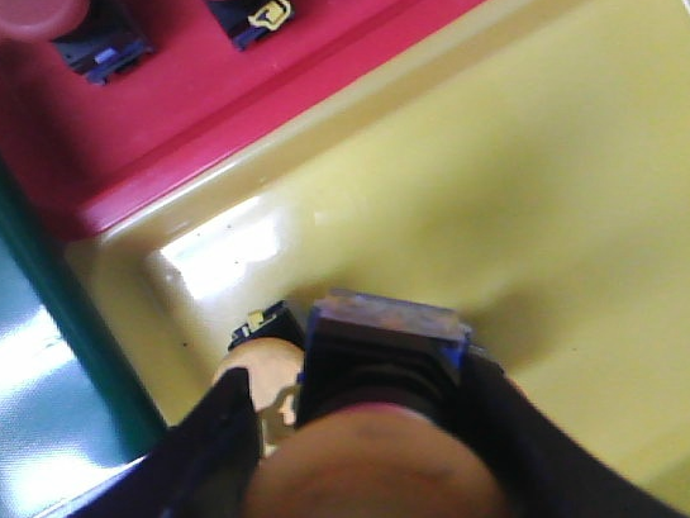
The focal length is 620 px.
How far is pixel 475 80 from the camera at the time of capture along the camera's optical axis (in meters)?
0.286

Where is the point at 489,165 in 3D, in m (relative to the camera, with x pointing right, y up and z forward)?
(0.067, 0.044, 0.289)

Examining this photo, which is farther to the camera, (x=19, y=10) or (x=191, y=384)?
(x=191, y=384)

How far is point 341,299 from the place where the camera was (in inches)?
5.16

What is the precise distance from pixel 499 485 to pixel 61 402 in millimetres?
191

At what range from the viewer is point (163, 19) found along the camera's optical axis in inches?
11.00

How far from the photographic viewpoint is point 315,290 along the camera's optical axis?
11.52 inches

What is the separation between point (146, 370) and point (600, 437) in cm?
21.2

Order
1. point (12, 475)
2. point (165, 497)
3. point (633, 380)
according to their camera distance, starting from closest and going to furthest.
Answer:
point (165, 497), point (12, 475), point (633, 380)

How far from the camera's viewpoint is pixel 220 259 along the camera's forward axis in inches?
11.43

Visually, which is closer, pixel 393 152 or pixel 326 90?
pixel 326 90

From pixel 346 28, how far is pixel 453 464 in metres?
0.240

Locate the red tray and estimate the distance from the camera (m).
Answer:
(180, 119), 0.284 m

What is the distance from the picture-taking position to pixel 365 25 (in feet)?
0.907

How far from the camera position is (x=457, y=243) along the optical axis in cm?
29.2

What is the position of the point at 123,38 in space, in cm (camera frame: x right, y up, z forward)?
(-8.8, 8.8, 24.8)

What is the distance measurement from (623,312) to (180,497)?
0.268 m

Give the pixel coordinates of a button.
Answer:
(381, 492)

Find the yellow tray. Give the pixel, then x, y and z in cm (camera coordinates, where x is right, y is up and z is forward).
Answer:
[558,207], at (10.0, 2.4, 29.1)

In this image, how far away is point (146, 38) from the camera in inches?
10.45
